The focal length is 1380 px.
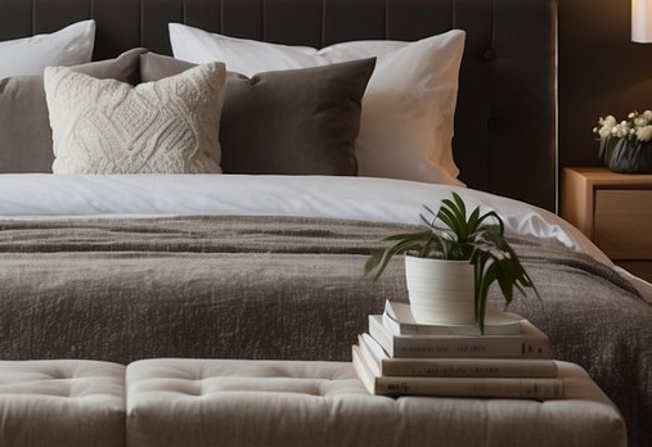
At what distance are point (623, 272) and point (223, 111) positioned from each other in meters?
1.24

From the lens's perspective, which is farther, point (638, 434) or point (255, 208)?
point (255, 208)

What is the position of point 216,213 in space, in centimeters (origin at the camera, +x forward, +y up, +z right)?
(316, 2, -25)

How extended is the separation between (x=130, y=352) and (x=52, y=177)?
3.11 ft

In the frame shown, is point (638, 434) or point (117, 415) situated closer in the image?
point (117, 415)

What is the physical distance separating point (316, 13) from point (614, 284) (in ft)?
5.74

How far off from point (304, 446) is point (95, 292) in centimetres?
56

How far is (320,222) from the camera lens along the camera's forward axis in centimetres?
303

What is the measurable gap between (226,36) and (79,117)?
825 millimetres

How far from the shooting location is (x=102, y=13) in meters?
4.17

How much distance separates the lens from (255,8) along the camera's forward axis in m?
4.22

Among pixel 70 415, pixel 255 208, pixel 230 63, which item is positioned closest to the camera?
pixel 70 415

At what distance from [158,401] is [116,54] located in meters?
2.29

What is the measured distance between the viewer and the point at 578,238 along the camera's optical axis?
3.33m

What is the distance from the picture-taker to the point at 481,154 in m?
4.35

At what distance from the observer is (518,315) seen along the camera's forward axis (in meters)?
2.49

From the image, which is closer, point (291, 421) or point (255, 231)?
point (291, 421)

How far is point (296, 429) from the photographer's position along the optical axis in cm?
210

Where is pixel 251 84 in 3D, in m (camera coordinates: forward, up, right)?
(3.76, 0.38, -0.20)

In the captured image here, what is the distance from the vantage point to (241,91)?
12.3ft

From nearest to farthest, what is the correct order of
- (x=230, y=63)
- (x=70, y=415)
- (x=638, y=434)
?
(x=70, y=415)
(x=638, y=434)
(x=230, y=63)

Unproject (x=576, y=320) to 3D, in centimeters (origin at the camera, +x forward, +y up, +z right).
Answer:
(251, -17, 43)

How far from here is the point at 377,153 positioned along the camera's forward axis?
3.94 m
